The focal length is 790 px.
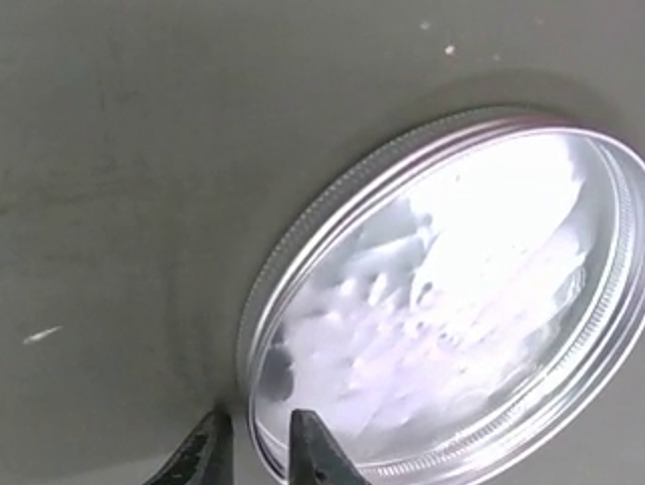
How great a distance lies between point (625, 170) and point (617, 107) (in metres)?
0.012

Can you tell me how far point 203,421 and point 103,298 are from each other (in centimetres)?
3.3

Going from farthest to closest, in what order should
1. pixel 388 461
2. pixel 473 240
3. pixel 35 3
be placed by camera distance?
1. pixel 388 461
2. pixel 473 240
3. pixel 35 3

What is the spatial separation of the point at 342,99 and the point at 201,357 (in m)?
0.050

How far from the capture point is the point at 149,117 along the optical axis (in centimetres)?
11.0

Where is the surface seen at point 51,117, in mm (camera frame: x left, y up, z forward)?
(36, 16, 104)

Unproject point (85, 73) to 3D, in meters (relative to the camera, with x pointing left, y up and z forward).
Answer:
(0.031, 0.022, 0.103)

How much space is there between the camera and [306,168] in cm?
12.5

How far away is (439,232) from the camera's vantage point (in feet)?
0.452

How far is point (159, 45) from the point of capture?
10.6 centimetres

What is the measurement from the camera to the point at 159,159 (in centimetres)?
11.4

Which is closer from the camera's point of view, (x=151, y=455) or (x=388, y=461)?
(x=151, y=455)

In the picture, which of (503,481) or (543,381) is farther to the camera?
(503,481)

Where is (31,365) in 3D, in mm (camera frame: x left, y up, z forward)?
(47, -20, 123)

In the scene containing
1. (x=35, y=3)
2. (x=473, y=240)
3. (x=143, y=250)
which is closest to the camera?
(x=35, y=3)

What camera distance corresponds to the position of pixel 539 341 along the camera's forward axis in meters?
0.167

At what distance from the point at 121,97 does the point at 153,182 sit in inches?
0.54

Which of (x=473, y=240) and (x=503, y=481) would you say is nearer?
(x=473, y=240)

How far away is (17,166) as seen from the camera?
4.15 inches

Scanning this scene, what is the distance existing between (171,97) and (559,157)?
70mm

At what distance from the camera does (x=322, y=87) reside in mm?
119

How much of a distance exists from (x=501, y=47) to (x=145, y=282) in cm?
6.7

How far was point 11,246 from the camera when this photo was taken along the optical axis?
0.111m
